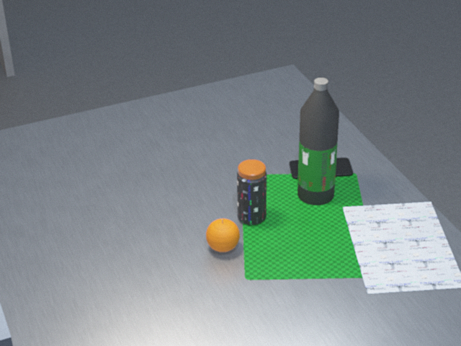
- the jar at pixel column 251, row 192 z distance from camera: 7 feet
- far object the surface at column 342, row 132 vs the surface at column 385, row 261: The surface at column 342, row 132
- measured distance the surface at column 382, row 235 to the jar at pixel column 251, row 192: 1 foot
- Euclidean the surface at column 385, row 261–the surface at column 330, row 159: 1 foot
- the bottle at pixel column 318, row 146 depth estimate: 7 feet
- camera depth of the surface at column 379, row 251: 7 feet
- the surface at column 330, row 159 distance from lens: 7 feet
